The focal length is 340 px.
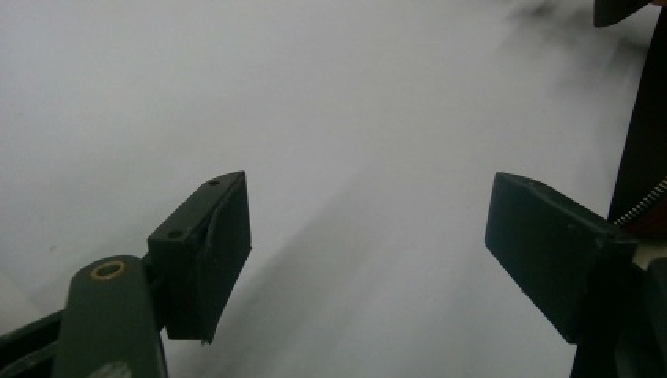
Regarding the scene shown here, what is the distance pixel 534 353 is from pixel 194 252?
145 millimetres

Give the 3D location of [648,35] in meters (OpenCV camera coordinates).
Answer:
(0.295, -0.144, 0.318)

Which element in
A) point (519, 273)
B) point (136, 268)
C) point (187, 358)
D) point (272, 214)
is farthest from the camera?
point (272, 214)

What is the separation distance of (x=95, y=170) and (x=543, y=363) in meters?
0.203

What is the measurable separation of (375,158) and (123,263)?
0.131 metres

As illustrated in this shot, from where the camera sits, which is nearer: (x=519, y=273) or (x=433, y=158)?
(x=519, y=273)

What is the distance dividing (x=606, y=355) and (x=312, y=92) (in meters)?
0.166

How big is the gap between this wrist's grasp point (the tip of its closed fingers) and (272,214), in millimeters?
53

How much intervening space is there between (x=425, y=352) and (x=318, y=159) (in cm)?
9.6

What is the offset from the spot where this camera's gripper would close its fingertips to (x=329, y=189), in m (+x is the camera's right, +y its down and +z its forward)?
(-0.012, -0.002, 0.050)

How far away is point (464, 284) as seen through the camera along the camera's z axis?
151 millimetres

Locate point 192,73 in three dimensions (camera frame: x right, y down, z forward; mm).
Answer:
(-75, -61, 180)

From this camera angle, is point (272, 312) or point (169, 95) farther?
point (169, 95)

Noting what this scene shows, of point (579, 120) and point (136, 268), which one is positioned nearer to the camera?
point (136, 268)

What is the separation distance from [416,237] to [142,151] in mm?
129

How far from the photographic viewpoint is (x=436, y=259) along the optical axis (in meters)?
0.155

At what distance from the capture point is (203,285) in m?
0.070

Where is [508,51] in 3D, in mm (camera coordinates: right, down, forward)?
(134, -106, 260)

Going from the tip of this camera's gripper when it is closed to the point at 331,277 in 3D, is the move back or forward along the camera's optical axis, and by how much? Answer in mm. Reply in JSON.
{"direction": "forward", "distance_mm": 29}

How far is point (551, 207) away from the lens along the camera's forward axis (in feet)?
0.255

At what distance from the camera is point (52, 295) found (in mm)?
117

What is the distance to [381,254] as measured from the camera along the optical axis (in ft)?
0.493

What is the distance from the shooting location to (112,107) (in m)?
0.159

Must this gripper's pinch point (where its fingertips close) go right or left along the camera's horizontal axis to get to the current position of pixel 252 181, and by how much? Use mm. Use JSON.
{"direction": "left", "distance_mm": 47}

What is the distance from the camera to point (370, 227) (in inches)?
6.15

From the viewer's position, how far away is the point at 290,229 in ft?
0.484

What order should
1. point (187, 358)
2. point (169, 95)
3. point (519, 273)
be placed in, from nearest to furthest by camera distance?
point (519, 273) → point (187, 358) → point (169, 95)
